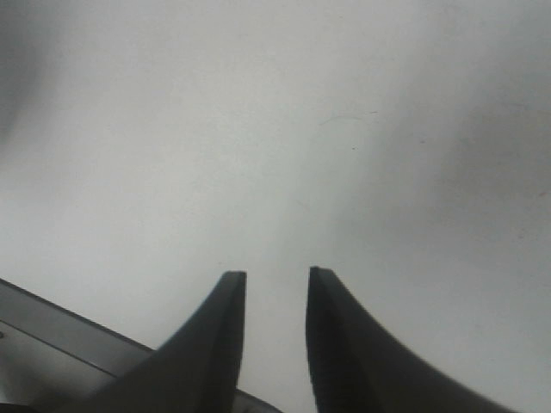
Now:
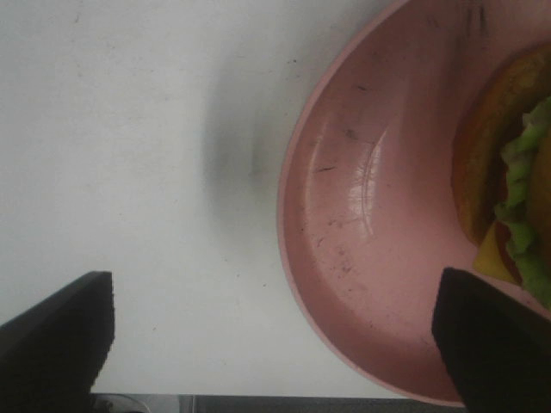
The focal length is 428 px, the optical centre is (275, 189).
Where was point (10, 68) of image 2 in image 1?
[472, 211]
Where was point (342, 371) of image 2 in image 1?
out of view
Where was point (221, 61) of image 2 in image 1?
out of view
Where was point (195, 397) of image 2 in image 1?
out of view
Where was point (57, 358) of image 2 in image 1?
on the gripper
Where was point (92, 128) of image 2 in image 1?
[519, 281]
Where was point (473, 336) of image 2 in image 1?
on the gripper
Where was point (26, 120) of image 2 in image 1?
[462, 256]
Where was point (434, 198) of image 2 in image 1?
out of view
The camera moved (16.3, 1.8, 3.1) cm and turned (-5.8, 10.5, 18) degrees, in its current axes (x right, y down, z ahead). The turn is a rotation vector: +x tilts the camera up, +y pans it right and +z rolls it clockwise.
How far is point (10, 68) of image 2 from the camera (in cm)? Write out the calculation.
In image 1: (472, 211)
Lens distortion: small
Corrected for the turn = (472, 211) rotated by (5.8, -10.5, -18) degrees = (376, 122)
Parallax in x = 376 − 10 = 366 px
Pixels from centre = 376 − 275 = 101 px
Depth = (focal length × move right − pixels from centre × move ahead) / parallax = (428 × 16.3 − 101 × 3.1) / 366 = (6976.4 − 313.1) / 366 = 6663.3 / 366 = 18.2 cm
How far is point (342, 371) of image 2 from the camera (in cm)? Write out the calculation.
In image 1: out of view, so can't triangulate
Depth by eye ≈ 24.0 cm
